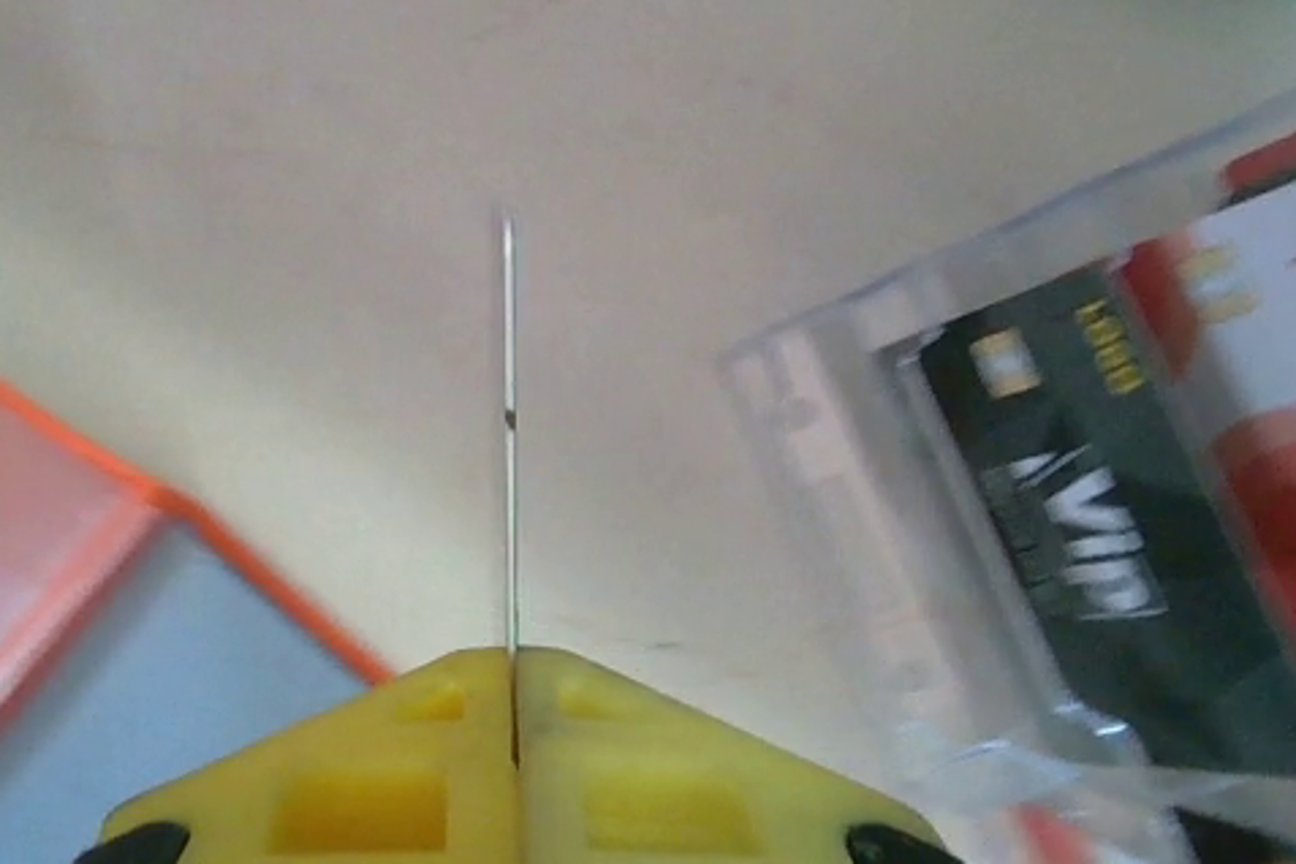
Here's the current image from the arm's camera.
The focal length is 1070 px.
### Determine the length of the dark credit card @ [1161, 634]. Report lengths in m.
0.086 m.

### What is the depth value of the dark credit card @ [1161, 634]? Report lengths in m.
0.177 m.

